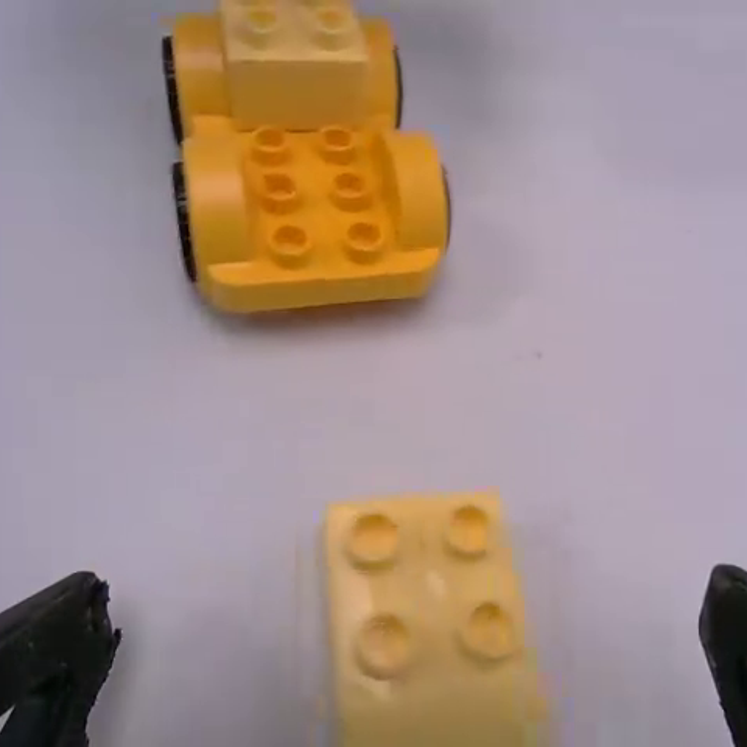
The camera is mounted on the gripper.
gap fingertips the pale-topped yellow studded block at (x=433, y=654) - 10 mm
